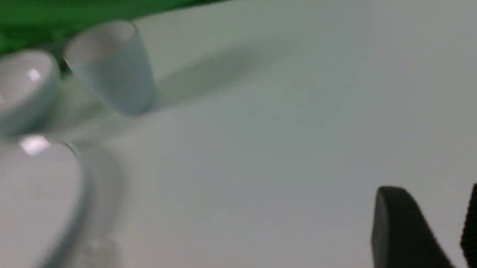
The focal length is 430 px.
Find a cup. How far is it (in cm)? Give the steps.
Location: (115, 69)
Edges: (86, 83), (148, 57)
Apparent size = sqrt((148 - 86)^2 + (83 - 57)^2) = 67 px
Actual size: about 6.4 cm
Depth = focal length * actual size / apparent size = 430 * 6.4 / 67 = 41.1 cm
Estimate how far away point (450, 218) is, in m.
0.261
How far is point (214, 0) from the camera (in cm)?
67.0
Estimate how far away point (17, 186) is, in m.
0.387
